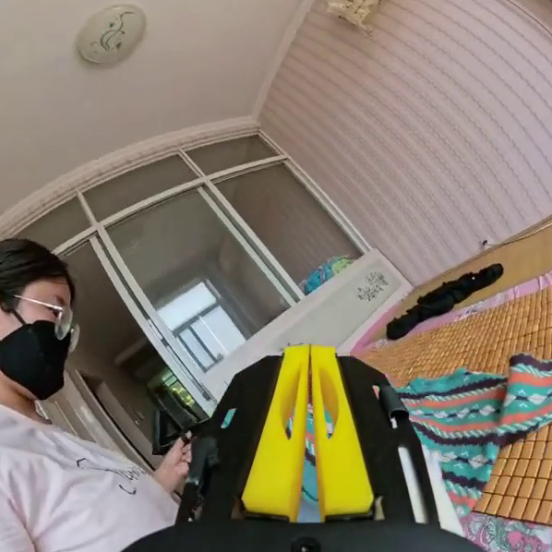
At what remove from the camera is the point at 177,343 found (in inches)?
57.80

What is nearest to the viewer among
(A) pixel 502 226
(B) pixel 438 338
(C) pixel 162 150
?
(B) pixel 438 338

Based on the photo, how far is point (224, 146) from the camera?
8.617ft

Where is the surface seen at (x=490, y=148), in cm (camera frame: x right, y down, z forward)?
(130.9, -93.6, 124.8)

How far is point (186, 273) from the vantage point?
1865mm

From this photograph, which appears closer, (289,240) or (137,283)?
(137,283)

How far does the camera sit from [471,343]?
0.688m

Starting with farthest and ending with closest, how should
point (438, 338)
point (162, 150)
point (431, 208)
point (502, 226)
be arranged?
point (162, 150), point (431, 208), point (502, 226), point (438, 338)

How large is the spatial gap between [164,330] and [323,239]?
1.601 meters

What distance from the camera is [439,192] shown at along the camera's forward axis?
1.667 m

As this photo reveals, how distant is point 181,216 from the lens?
2.065 m

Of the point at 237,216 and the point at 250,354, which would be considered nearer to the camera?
the point at 250,354

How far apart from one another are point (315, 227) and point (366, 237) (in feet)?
1.608

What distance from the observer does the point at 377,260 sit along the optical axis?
2.205 metres

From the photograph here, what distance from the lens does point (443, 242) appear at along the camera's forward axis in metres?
1.774

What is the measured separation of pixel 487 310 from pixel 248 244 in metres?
1.662

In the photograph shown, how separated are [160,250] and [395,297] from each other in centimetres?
189.8

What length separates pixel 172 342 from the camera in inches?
57.68

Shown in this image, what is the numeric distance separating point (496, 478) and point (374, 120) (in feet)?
7.486

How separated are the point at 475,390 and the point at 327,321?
130.0 centimetres

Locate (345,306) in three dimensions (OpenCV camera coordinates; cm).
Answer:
(51.3, 21.7, 185.6)

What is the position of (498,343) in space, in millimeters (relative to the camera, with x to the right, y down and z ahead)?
(651, 157, 561)

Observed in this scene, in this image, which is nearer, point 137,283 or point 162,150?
point 137,283
